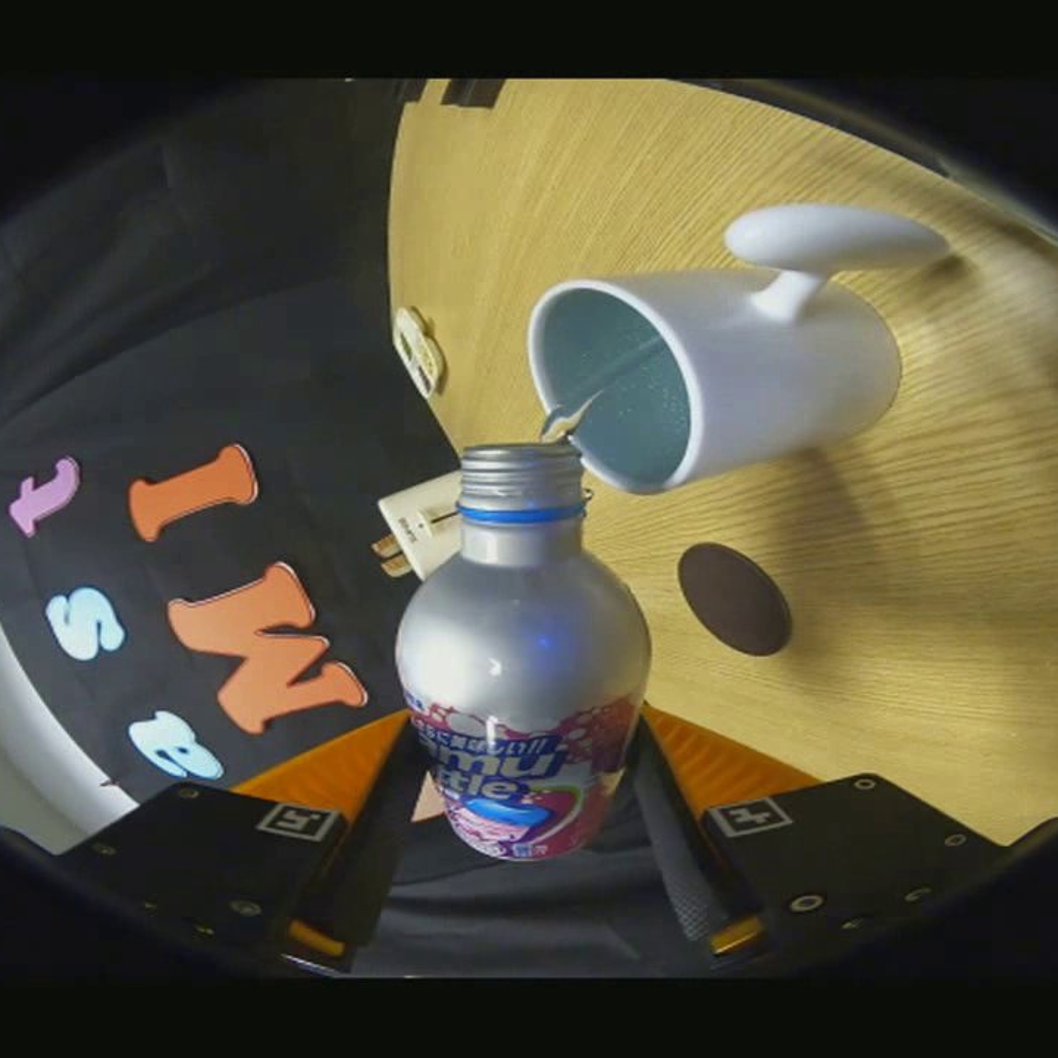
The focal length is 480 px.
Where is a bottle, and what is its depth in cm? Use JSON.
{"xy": [520, 644], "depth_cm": 9.6}
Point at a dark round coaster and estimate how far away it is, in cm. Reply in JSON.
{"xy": [736, 600], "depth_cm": 21.9}
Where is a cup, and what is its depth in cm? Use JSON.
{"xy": [742, 362], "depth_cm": 7.5}
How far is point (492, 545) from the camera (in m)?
0.102
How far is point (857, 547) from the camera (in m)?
0.137
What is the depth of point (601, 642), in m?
0.100
